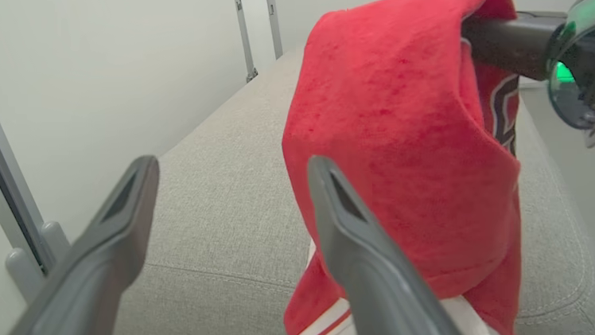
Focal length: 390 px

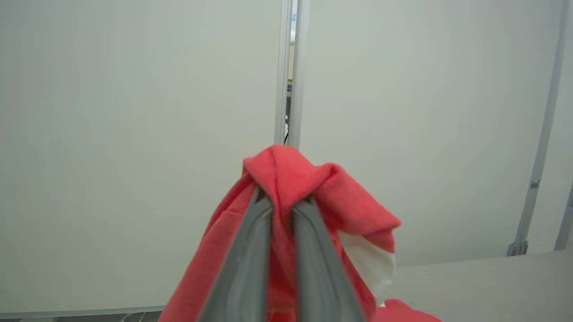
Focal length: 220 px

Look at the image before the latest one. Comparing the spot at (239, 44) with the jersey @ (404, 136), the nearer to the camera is the jersey @ (404, 136).
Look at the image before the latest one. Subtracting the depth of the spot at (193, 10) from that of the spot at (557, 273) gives -809 mm.
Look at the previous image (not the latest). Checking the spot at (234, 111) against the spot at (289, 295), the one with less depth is the spot at (289, 295).
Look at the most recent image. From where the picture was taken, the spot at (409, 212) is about 763 mm away.
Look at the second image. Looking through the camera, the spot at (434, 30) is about 652 mm away.
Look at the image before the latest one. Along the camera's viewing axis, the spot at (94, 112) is 771 mm out.
